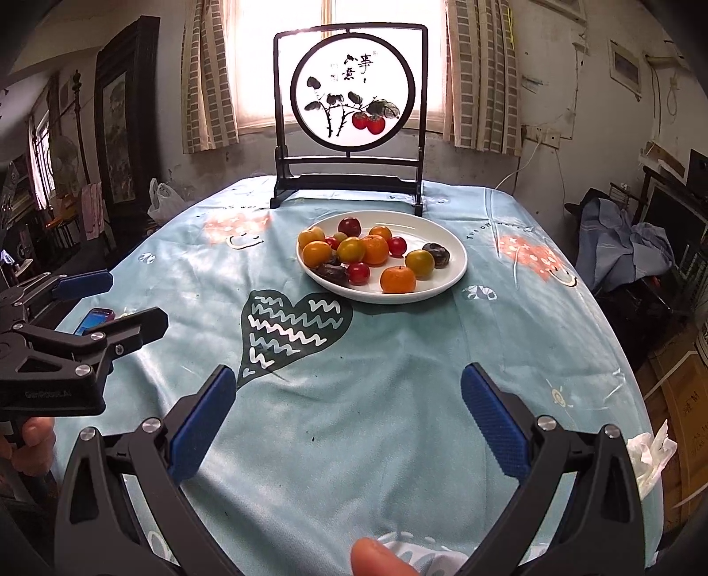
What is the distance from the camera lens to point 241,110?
110.9 centimetres

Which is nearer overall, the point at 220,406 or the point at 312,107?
the point at 220,406

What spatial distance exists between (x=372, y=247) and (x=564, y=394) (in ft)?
1.043

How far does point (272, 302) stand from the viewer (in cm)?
35.1

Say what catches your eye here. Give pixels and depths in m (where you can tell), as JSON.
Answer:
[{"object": "white oval plate", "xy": [452, 246], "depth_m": 0.417}, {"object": "phone", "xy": [95, 319]}, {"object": "black-framed round persimmon painting stand", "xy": [352, 115], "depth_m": 0.531}]

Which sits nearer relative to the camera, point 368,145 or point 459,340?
point 459,340

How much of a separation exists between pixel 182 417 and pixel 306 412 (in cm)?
17.4

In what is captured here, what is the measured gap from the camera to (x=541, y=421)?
0.062 meters

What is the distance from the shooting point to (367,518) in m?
0.146

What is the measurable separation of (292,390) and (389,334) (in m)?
0.123

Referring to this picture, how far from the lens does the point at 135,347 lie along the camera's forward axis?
100mm

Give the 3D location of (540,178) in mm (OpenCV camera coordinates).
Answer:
(904, -526, 985)

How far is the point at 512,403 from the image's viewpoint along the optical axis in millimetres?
75

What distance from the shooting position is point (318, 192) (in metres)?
0.697

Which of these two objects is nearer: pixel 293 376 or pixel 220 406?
pixel 220 406

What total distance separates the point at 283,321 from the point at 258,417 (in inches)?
5.07

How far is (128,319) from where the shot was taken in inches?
4.04

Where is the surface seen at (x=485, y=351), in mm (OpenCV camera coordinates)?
(150, 69, 270)
